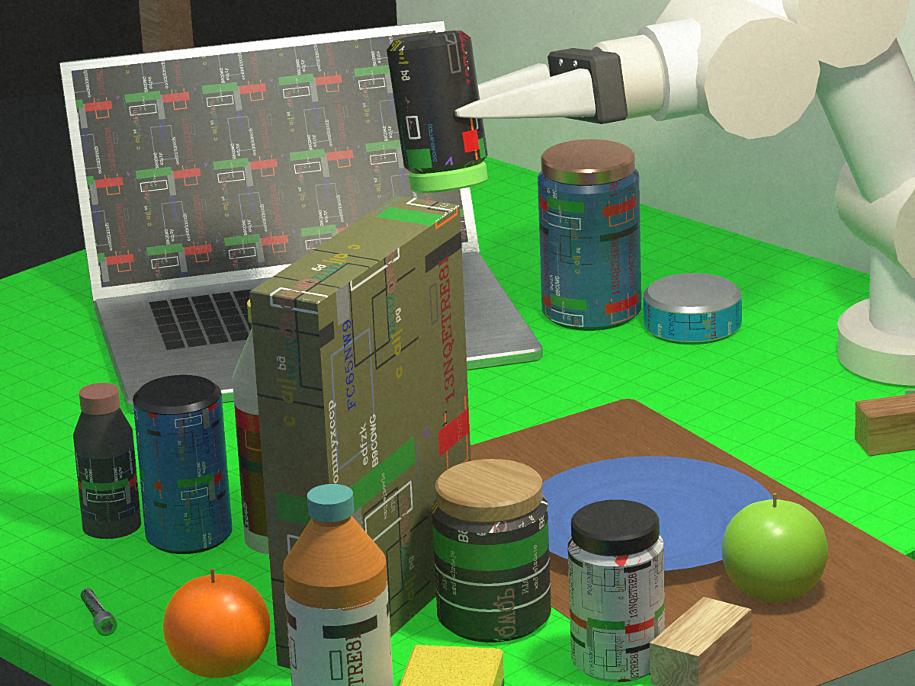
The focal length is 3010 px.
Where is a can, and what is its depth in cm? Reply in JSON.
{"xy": [692, 309], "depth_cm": 256.9}
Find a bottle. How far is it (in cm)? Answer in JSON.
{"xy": [106, 465], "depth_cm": 226.6}
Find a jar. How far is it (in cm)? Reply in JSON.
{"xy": [491, 550], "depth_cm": 208.2}
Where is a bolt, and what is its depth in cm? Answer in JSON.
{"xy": [99, 613], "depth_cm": 214.9}
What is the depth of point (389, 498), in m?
2.094
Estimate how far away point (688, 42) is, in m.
2.326
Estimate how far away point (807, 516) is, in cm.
213.4
